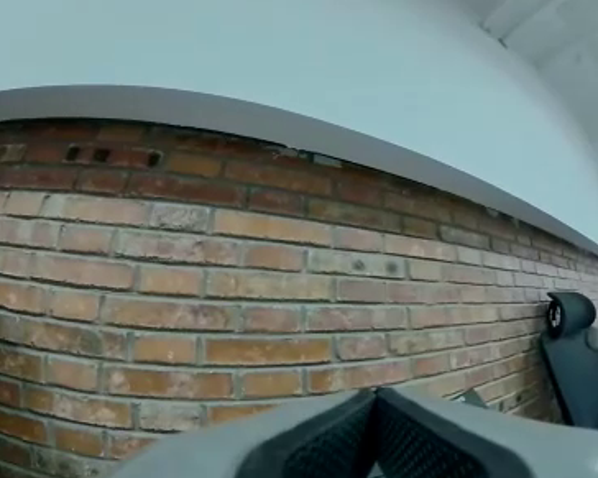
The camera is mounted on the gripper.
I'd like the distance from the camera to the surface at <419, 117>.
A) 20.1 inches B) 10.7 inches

A) 20.1 inches

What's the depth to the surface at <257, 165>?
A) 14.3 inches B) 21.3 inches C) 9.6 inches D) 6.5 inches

B) 21.3 inches

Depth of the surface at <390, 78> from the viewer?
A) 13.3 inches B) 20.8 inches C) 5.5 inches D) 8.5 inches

B) 20.8 inches

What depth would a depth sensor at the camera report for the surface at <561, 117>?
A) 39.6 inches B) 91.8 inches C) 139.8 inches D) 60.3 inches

A) 39.6 inches

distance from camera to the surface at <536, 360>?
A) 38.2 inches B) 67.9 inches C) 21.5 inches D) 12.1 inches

C) 21.5 inches

